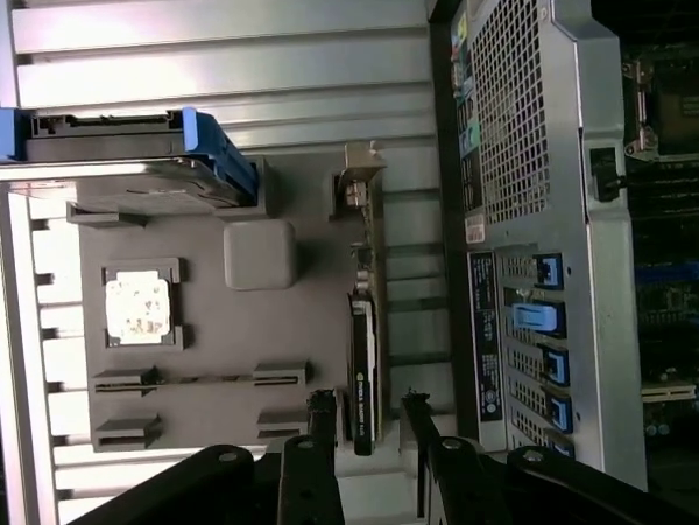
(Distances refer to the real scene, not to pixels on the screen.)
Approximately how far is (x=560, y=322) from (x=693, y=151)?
22.5 centimetres

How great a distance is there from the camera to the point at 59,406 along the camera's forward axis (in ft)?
1.085

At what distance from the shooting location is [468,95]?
0.959 feet

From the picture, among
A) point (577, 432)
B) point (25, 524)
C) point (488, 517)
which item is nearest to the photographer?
point (488, 517)

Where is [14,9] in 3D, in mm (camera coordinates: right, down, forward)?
(-243, -183, 331)

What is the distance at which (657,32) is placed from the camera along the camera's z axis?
322mm

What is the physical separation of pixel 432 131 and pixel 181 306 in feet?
0.727

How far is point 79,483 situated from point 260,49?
34.7 cm

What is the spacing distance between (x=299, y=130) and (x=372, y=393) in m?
0.194

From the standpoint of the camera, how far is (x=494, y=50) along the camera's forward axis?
24.9 cm

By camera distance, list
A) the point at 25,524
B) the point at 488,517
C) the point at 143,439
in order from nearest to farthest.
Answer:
1. the point at 488,517
2. the point at 143,439
3. the point at 25,524

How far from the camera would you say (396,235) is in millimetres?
338

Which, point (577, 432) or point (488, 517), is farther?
point (577, 432)

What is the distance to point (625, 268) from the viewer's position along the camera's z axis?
0.556 feet

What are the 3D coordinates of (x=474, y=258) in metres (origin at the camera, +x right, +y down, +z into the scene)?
(0.087, -0.003, 0.322)

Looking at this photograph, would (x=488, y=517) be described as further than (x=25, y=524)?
No

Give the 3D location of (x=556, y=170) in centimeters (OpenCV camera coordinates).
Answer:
(8.5, -3.8, 19.0)

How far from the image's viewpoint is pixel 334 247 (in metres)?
0.333

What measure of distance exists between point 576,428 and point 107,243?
1.019 ft

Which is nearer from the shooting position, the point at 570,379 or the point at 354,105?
the point at 570,379

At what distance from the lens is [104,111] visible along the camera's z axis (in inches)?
13.11

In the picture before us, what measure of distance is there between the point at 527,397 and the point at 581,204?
154 mm

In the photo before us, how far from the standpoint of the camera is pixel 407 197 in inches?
13.29
